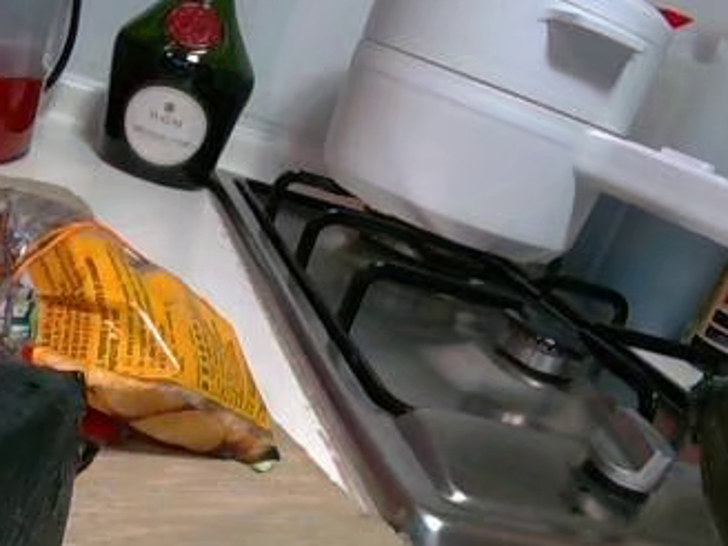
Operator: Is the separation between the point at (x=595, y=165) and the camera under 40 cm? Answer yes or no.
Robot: no
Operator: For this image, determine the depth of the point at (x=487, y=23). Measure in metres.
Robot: It's 0.535 m away.
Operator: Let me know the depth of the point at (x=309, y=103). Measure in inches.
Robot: About 29.9 in.
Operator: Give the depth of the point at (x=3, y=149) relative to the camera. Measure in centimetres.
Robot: 53.6 cm.
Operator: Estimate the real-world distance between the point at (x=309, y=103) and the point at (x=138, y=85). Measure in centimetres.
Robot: Somewhere around 18.1 cm.
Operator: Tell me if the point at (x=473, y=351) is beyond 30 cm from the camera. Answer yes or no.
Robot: yes
